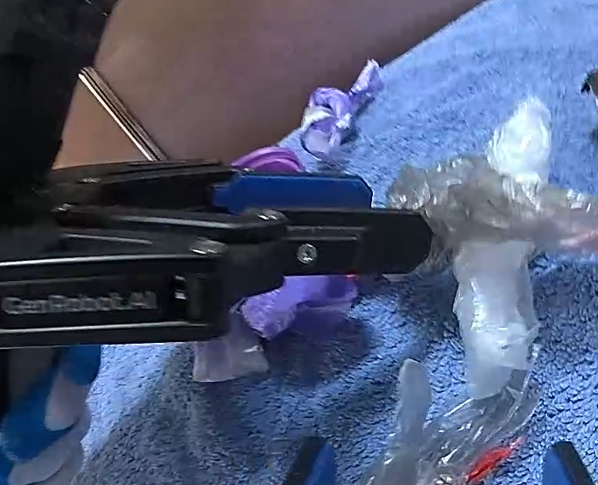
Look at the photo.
Query: Find the distance between point x=505, y=390 and the camera.
Result: 12 centimetres
Query: Estimate the camera's range to point x=562, y=239.
Result: 12 centimetres
Query: How far apart are point x=492, y=48 and point x=514, y=188 in real space, point to point?
Result: 21 centimetres
Query: Where along the depth axis is point x=514, y=188, counting from the camera?
Result: 13 centimetres
Query: Tell which is farther away: point x=281, y=429 or point x=565, y=261.
Result: point x=281, y=429
